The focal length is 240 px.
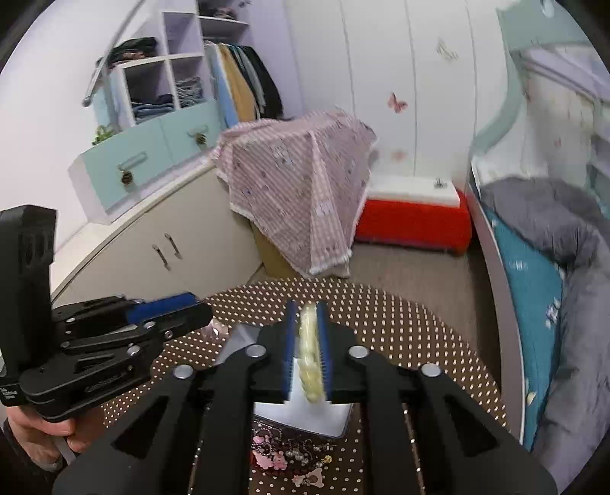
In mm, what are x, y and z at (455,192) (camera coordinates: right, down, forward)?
(894, -331, 1153)

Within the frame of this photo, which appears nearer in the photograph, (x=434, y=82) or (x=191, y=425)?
(x=191, y=425)

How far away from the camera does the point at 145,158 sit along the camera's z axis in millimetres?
718

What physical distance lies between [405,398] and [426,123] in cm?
154.8

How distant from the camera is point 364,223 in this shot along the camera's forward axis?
138.2cm

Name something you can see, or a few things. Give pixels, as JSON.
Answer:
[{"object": "pale yellow beaded bracelet", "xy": [311, 354]}]

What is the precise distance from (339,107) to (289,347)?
5.130 feet

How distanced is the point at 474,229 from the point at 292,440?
1.48 m

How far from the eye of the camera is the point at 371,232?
4.593 feet

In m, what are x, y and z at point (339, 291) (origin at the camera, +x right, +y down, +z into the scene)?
(0.054, 0.064, 0.349)

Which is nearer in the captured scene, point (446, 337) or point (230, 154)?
point (446, 337)

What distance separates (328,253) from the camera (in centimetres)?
97.0

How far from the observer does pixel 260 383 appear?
0.209 feet

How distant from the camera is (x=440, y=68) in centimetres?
89.1

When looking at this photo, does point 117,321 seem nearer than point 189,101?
Yes

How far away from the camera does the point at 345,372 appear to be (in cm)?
6.9

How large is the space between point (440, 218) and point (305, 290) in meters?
1.12

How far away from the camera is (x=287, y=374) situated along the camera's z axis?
6.8cm
